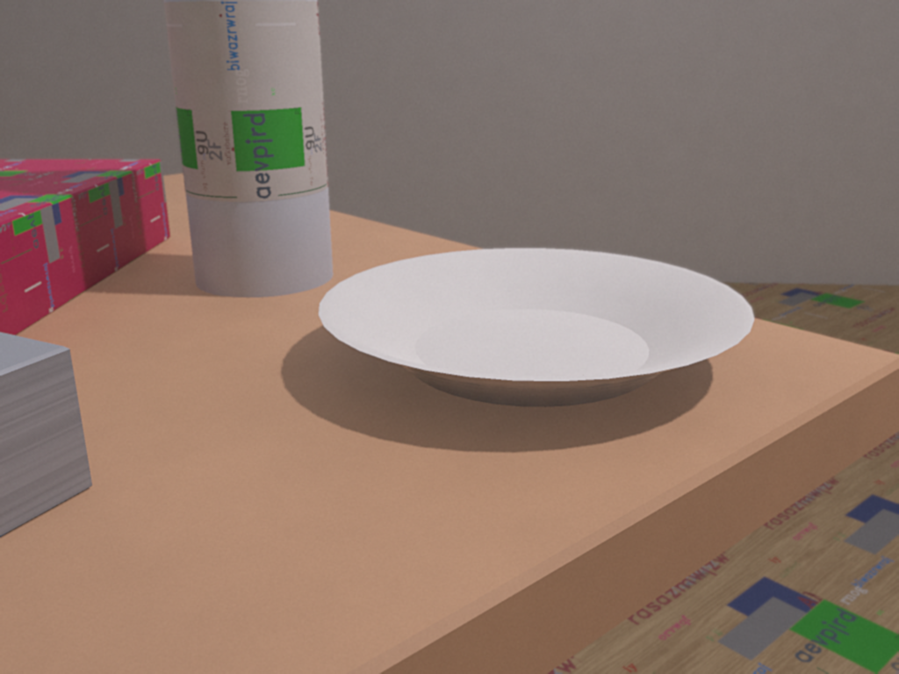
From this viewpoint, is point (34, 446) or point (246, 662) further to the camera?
point (34, 446)

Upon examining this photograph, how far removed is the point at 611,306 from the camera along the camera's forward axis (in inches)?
12.91

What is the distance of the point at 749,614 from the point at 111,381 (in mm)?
1286

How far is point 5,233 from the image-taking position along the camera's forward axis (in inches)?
12.53

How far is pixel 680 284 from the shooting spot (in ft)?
1.05

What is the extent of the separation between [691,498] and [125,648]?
5.25 inches

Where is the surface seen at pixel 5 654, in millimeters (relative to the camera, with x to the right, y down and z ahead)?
(-81, 58, 162)

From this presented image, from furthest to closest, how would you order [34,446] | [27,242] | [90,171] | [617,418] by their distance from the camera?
[90,171]
[27,242]
[617,418]
[34,446]

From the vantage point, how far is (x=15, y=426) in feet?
0.65

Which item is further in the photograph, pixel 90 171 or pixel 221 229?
pixel 90 171

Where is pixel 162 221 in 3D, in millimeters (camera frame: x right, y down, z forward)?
(-148, -60, 460)

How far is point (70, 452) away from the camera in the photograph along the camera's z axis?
21.2cm

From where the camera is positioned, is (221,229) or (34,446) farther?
(221,229)

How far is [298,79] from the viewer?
35.0 centimetres

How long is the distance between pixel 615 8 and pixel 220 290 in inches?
106.30

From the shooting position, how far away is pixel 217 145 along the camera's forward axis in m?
0.35

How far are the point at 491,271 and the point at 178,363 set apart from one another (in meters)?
0.12

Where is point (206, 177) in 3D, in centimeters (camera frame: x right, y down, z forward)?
(-9.7, -6.4, 35.5)

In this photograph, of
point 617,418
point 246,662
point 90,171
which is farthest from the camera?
point 90,171

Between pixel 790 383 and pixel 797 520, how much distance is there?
1471 mm

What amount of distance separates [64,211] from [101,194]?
34mm

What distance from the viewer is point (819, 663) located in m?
1.26

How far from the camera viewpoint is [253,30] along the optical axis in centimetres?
33.4
